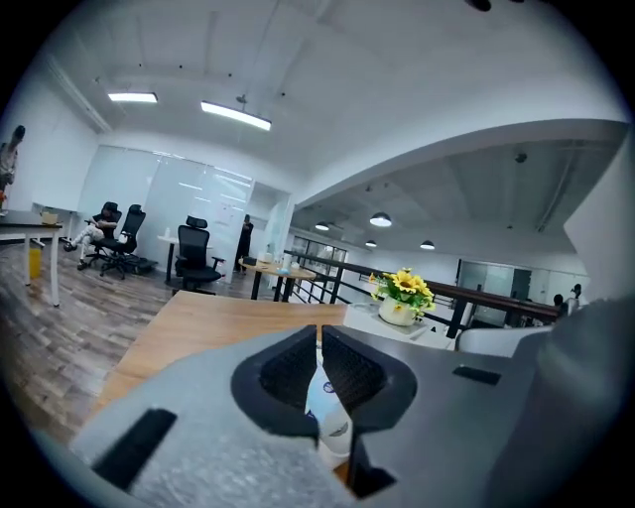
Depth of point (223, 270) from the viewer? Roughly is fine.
293 cm
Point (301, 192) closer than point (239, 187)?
no
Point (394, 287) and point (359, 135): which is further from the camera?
point (359, 135)
